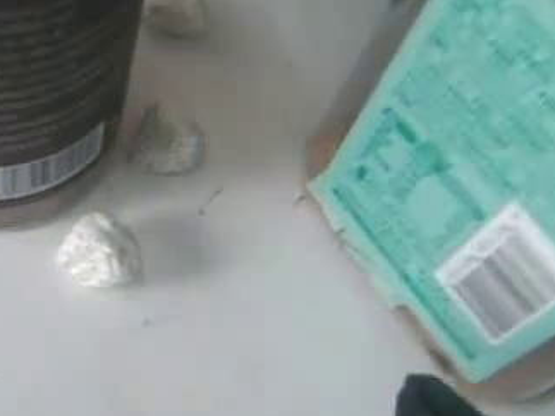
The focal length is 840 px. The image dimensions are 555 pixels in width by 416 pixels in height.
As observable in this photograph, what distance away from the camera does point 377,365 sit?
8.50 inches

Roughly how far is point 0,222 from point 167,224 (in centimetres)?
4.3

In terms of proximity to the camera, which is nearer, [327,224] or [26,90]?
[26,90]

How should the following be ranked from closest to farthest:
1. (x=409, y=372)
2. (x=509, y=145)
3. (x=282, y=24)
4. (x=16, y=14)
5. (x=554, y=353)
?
(x=16, y=14) → (x=509, y=145) → (x=554, y=353) → (x=409, y=372) → (x=282, y=24)

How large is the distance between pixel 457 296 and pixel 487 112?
0.050m

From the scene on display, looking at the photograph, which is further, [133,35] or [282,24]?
[282,24]

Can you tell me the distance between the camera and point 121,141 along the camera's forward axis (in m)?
0.230

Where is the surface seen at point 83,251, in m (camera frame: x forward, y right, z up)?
(0.198, -0.046, -0.011)

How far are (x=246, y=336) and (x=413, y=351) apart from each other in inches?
1.71

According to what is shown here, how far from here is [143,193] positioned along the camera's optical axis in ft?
0.732

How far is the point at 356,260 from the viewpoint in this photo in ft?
0.739

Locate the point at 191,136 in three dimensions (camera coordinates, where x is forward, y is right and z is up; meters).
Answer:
(0.226, -0.023, 0.019)

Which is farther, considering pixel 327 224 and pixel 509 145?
pixel 327 224

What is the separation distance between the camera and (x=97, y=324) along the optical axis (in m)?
0.200

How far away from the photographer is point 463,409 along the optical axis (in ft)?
0.349

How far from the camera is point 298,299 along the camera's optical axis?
0.219 metres

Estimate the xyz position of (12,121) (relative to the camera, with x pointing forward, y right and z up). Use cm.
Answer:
(16.6, -5.3, 1.8)

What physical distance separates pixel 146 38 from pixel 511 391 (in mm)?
139

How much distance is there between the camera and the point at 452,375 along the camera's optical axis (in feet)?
0.709

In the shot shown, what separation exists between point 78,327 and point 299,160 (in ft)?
0.268

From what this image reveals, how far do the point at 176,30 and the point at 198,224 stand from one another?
0.065m

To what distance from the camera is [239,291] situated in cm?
21.6

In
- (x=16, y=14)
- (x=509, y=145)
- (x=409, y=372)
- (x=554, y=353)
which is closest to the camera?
(x=16, y=14)
